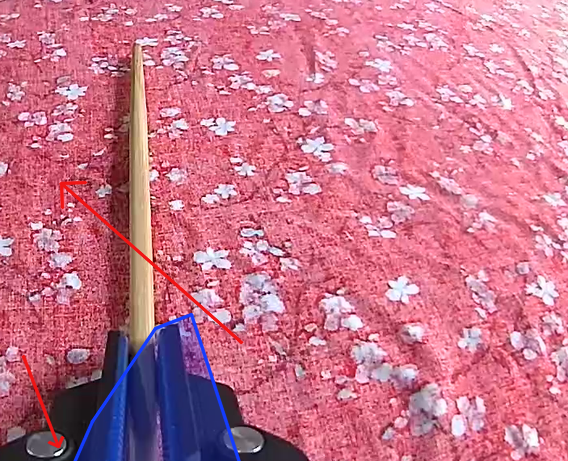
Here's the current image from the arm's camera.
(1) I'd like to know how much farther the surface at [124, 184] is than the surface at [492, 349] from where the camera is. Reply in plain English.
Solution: Just about 2.3 cm.
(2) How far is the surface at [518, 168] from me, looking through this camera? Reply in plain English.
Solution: It's roughly 19.5 cm from the lens.
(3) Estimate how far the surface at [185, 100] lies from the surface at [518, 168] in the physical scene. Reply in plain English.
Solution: It's about 14.2 cm.
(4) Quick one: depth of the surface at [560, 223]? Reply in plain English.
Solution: I'd say 17.6 cm.
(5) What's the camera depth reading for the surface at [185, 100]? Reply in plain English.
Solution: 19.4 cm.
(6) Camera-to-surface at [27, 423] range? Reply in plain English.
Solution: Roughly 10.7 cm from the viewpoint.
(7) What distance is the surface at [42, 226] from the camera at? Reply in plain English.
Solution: Estimated at 14.6 cm.
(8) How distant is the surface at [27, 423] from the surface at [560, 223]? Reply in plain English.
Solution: About 19.4 cm.
